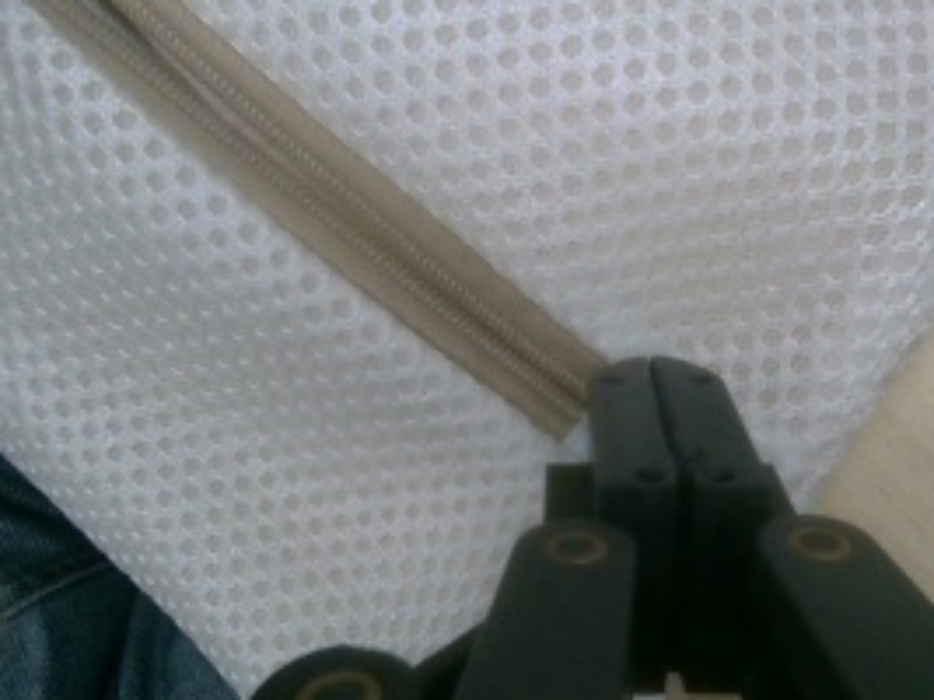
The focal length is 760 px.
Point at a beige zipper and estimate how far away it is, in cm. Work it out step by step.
Position in the image: (330, 215)
Edges: (264, 205), (327, 131)
Apparent size = sqrt((327 - 264)**2 + (205 - 131)**2) = 97 px
Physical size ~ 1.5 cm
Depth = focal length * physical size / apparent size = 760 * 1.5 / 97 = 11.8 cm
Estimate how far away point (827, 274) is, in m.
0.110
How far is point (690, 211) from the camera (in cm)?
11.0
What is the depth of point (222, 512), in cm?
11.1
